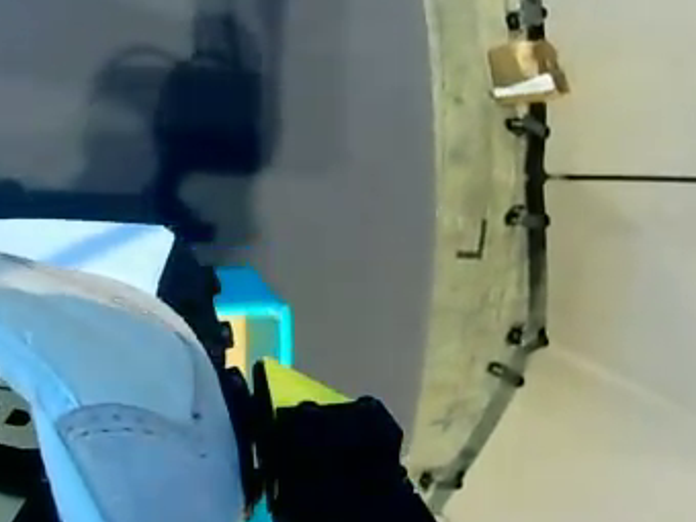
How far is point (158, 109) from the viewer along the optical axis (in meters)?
0.386

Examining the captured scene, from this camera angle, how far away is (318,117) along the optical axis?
457 mm

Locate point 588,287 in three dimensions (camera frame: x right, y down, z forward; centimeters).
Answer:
(89.1, 12.8, 141.0)

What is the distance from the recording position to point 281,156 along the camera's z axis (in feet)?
1.469

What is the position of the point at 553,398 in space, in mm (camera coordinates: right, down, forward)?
(840, 551, 1521)

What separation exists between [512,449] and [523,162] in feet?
3.709

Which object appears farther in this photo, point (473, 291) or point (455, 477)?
point (455, 477)

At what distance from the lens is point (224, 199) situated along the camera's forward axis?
0.431 m

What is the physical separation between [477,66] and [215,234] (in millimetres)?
1391

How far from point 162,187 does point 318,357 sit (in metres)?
0.265

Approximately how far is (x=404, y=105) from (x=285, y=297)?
0.266 metres

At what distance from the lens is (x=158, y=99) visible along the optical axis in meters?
0.384

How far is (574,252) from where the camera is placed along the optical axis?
1.454 meters

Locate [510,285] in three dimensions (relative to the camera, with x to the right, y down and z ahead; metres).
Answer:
(0.674, 0.117, 1.694)

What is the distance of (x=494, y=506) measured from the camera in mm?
1504

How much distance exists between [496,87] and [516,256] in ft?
2.156

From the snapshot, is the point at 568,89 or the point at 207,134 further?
the point at 568,89

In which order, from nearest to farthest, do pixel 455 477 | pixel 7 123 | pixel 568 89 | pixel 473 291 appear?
pixel 7 123
pixel 568 89
pixel 473 291
pixel 455 477

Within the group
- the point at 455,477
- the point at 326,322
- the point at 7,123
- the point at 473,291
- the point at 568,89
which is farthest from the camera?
the point at 455,477

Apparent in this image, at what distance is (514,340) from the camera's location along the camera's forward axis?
173.3cm

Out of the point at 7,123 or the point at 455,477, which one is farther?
the point at 455,477

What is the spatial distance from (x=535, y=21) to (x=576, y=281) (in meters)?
1.015

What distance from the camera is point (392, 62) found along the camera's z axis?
484 millimetres
